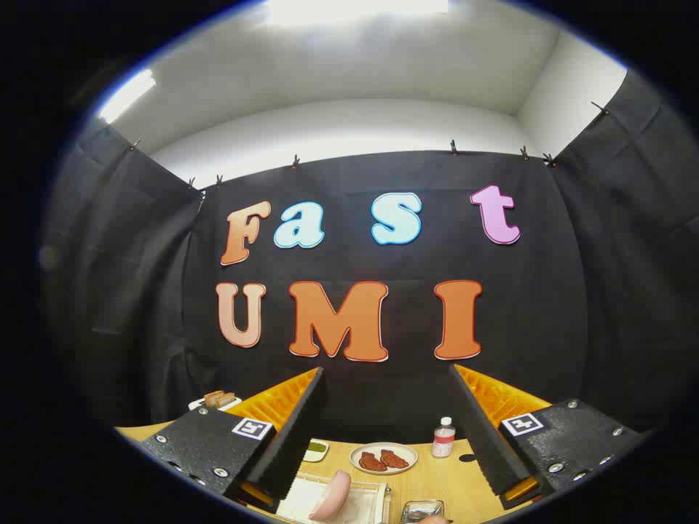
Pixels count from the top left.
- Could you check if the white cap located at (446, 421) is closer to the camera than 7.4 inches? If something is missing from the image, reply "none".
- no
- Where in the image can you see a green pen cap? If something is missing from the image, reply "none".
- none
